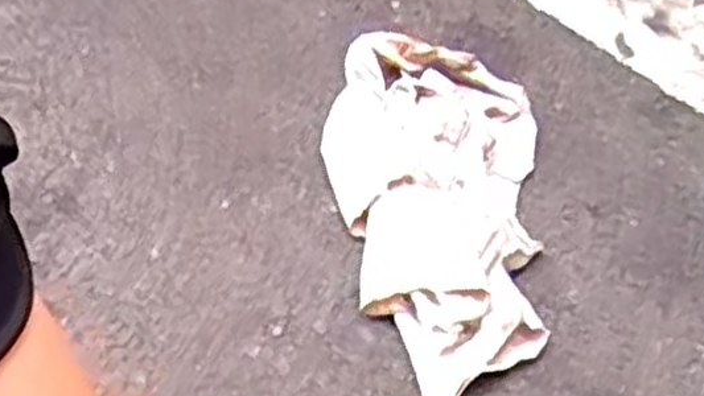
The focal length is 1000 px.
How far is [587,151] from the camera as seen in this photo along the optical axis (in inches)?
31.28

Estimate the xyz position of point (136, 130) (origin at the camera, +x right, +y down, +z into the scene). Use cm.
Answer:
(-17.7, -5.6, 82.0)

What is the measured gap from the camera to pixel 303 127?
0.824 m

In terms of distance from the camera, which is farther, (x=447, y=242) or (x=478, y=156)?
(x=478, y=156)

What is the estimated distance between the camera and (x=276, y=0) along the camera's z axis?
944 millimetres

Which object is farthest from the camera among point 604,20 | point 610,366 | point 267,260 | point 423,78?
point 604,20

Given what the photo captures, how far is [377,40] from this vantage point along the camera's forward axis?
805 mm

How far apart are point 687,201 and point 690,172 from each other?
0.031 meters

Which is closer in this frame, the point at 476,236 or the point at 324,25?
the point at 476,236

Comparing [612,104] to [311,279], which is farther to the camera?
[612,104]

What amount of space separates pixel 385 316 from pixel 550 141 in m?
0.231

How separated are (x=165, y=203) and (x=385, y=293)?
0.646 ft

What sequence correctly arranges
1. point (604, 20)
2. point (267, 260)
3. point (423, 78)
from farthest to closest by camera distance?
point (604, 20)
point (423, 78)
point (267, 260)

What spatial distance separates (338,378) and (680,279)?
0.252 metres

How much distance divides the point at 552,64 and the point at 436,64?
133mm

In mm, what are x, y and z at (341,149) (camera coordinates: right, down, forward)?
(-8, -38, 787)

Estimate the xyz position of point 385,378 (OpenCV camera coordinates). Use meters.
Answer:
(0.021, 0.115, 0.638)

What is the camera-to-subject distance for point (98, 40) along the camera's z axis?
0.903 meters

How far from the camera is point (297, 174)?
77.3 cm

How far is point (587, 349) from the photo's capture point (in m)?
0.650

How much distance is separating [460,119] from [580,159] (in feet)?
0.346

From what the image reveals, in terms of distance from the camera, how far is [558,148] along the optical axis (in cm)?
79.5

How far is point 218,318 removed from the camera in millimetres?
682
